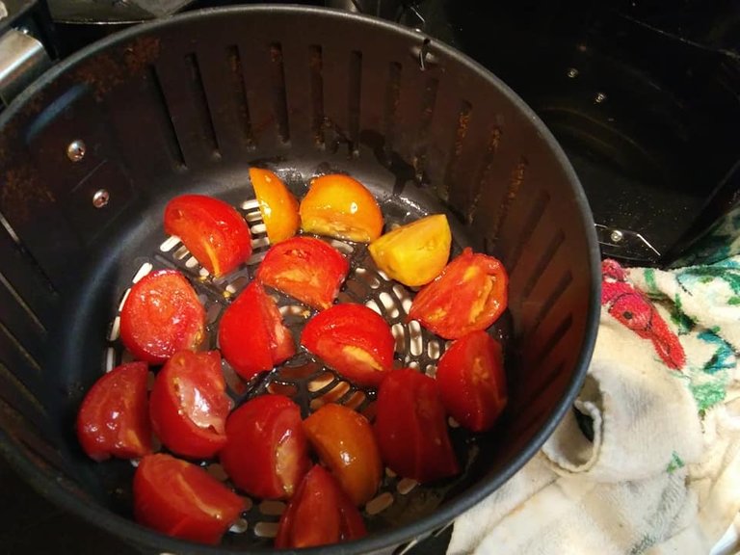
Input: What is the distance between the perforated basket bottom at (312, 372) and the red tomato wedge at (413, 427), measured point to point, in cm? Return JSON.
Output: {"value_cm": 6.6}
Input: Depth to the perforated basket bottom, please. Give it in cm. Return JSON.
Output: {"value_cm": 50.2}
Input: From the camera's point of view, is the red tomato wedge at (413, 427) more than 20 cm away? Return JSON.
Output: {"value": true}
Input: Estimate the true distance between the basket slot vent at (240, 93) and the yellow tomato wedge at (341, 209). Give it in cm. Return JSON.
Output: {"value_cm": 7.7}
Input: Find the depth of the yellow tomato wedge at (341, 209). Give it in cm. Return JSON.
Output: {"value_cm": 53.0}
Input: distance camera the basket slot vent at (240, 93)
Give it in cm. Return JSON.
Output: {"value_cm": 53.4}
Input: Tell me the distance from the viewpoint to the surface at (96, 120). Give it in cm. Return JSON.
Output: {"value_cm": 49.5}
